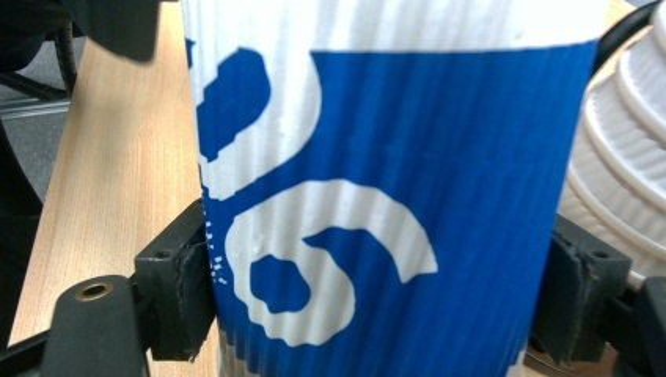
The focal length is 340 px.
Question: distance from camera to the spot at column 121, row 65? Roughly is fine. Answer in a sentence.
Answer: The camera sees the spot at column 121, row 65 at a depth of 11 inches.

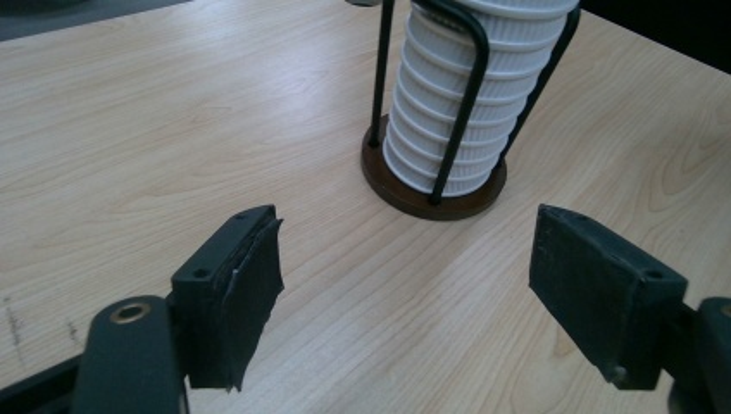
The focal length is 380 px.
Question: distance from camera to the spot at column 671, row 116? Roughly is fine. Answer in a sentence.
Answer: The camera sees the spot at column 671, row 116 at a depth of 14 inches.

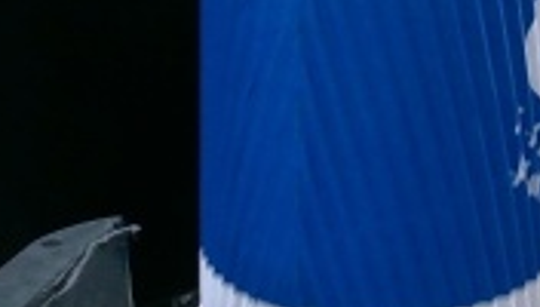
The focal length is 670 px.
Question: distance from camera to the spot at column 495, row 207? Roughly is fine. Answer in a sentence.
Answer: The camera sees the spot at column 495, row 207 at a depth of 4 inches.

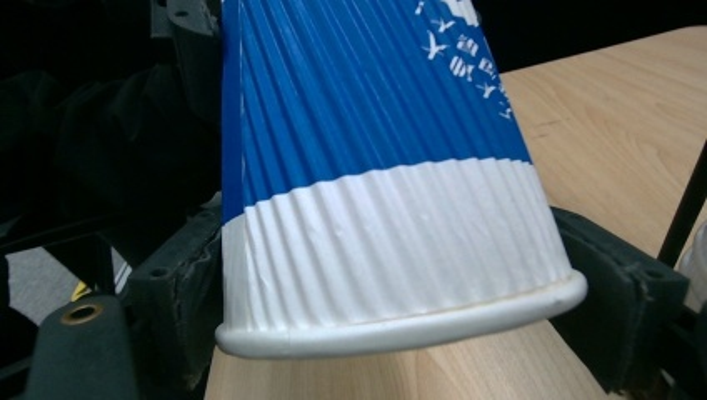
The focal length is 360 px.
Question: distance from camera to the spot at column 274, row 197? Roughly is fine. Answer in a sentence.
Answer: The camera sees the spot at column 274, row 197 at a depth of 2 inches.

